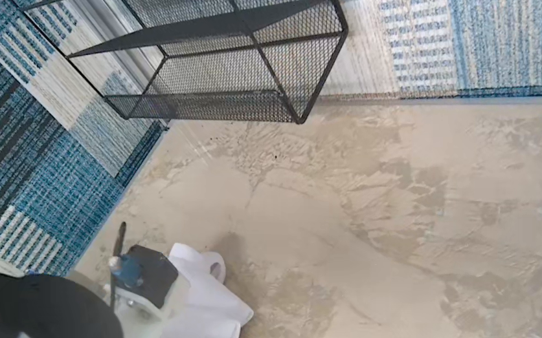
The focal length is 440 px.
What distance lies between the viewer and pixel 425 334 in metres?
0.340

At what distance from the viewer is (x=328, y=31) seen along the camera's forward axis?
513 mm

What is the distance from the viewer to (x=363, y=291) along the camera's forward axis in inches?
15.33

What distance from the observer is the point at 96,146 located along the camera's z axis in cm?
74.4

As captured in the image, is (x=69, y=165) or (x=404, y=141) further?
(x=69, y=165)

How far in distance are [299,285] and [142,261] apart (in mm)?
189

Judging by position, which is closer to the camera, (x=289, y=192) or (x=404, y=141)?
(x=404, y=141)

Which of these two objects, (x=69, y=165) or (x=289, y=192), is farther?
(x=69, y=165)

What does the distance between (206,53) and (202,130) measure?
0.353 ft

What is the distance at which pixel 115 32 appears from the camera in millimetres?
718

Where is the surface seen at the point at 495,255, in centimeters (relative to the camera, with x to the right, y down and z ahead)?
(17.9, 6.8, 35.9)

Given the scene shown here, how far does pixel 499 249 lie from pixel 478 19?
210 millimetres

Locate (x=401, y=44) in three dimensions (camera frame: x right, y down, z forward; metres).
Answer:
(0.138, -0.119, 0.511)

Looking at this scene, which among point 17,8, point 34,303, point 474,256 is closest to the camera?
point 34,303

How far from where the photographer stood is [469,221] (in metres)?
0.389

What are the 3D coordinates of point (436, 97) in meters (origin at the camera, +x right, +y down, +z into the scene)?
(0.185, -0.070, 0.532)

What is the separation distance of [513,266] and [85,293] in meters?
0.314

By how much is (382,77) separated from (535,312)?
12.27 inches

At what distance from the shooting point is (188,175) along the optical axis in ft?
2.098

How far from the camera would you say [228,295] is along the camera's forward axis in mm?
437

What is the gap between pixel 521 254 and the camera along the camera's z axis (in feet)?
1.150

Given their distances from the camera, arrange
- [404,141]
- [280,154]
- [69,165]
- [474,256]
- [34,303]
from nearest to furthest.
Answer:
1. [34,303]
2. [474,256]
3. [404,141]
4. [280,154]
5. [69,165]

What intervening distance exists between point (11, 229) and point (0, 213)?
1.09 inches
